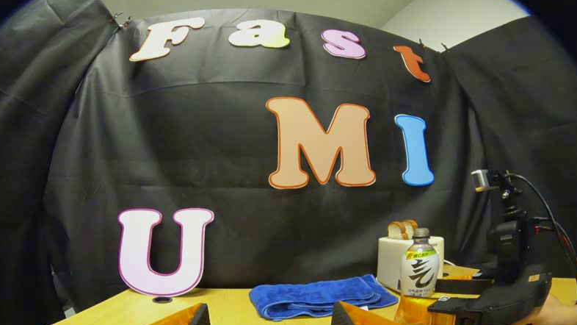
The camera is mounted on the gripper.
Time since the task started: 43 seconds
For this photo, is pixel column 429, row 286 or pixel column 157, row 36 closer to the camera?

pixel column 429, row 286

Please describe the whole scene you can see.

A light yellowish table stands in front of a black cloth backdrop decorated with large colourful letters. On the table are a folded blue cloth, a bottle with a dark cap, and a white toaster-like object with bread-like slices on top. A black mechanical device with cables is on the right, and orange gripper tips show at the bottom edge.

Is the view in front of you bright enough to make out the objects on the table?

Yes, it's well lit.

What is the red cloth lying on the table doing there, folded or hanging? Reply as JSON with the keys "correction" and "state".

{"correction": "The cloth on the table is blue, not red.", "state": "folded"}

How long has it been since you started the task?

43 seconds

